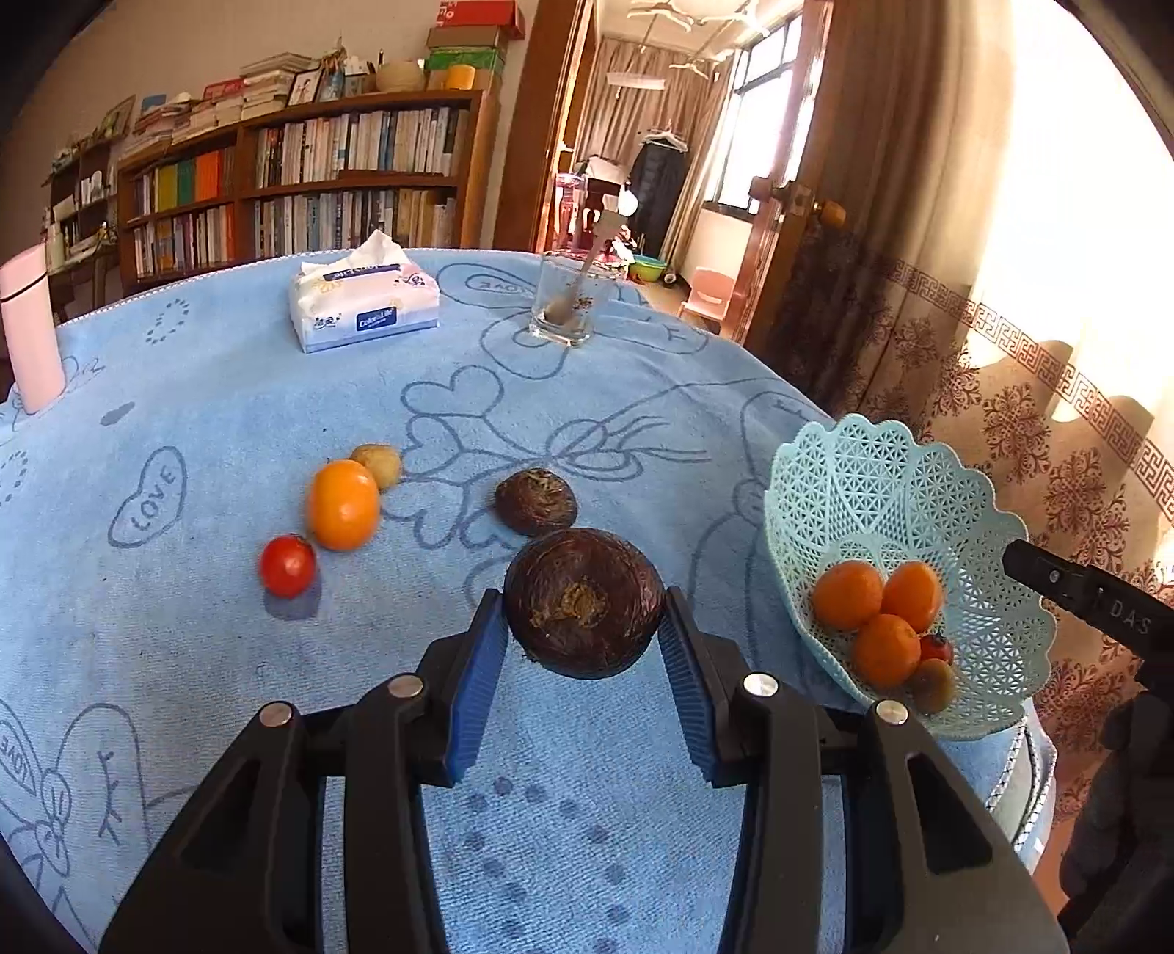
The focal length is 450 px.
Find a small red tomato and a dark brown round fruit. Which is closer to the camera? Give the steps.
Small red tomato: at (287, 558), depth: about 15.6 cm
Dark brown round fruit: at (585, 597), depth: about 10.7 cm
Comparison: 10.7 < 15.6
Closer to the camera: dark brown round fruit
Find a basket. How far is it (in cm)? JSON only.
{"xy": [858, 488], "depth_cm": 26.3}
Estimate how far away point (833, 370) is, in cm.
94.5
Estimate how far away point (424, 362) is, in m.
0.32
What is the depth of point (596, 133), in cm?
379.5
